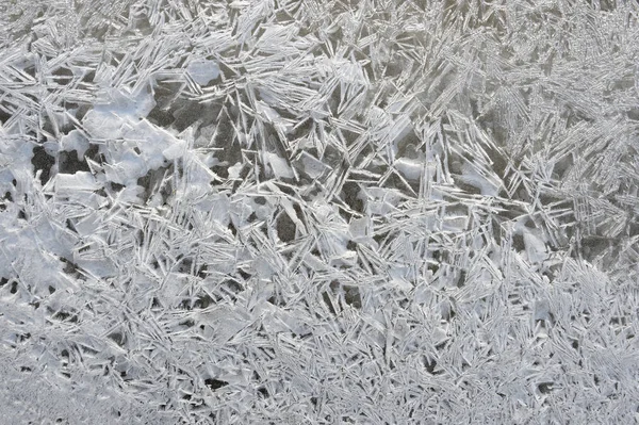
What is the Euclidean distance between the broken ice piece at (x=76, y=182) and point (x=503, y=96)? Round it. Tell me briefly. Answer: Around 53 cm, point to point.
how far point (x=186, y=54) from point (x=471, y=296)
Round it. Tell me briefly. Answer: Roughly 45 cm in a straight line.
The broken ice piece at (x=76, y=182): less than 100 cm from camera? (yes/no) Answer: yes
How far does point (x=503, y=96) lie from the point of view of this shot? Round it. Tell me briefly. Answer: About 77 cm.
From this vantage point, how far off is point (x=468, y=251)? Round it. Tell me briefly. Answer: Somewhere near 76 cm.
Guess how far point (x=186, y=54) is from the lens. Round it. Tell me briefly. Answer: It's 76 cm away.
Estimate the distance from the camera to point (x=471, y=296). Round it. Tell me briefly. Answer: It's about 76 cm away.
